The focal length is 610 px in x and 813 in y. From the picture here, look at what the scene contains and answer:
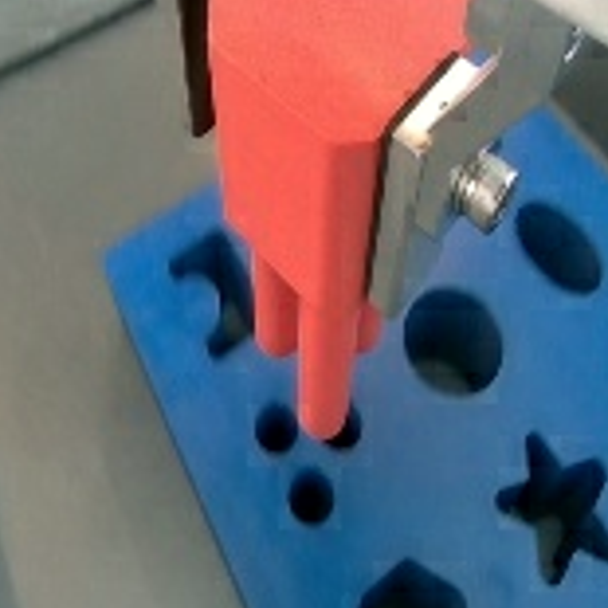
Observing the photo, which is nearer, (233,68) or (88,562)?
(233,68)

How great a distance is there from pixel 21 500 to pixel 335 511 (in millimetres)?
162

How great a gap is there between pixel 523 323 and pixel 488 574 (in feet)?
0.290

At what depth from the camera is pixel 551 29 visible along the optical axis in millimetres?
92

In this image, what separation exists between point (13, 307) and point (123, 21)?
196 millimetres

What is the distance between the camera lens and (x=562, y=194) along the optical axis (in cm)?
30.9

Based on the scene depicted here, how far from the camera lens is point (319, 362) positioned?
15.7 centimetres

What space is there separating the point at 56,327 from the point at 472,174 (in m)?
0.285

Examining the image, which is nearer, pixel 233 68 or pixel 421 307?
pixel 233 68

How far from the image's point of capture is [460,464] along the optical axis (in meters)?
0.250

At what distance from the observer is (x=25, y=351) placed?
332mm

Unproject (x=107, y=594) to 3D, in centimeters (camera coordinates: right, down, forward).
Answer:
(-9.1, 10.1, 27.7)

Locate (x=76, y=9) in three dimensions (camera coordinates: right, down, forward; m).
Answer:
(-0.168, -0.163, 0.441)

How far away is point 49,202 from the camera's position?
0.377 meters

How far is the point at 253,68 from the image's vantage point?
4.57 inches

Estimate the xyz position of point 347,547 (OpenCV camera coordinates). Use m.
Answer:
(0.016, 0.070, 0.236)

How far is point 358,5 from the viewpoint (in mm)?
121

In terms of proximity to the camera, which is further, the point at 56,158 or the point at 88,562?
the point at 56,158

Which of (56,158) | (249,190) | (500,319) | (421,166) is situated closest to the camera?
(421,166)

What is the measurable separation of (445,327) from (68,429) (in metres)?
0.196

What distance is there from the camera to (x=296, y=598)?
22.8 centimetres

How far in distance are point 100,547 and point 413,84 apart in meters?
0.240

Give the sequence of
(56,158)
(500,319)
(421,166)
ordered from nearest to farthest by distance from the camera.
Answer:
(421,166), (500,319), (56,158)
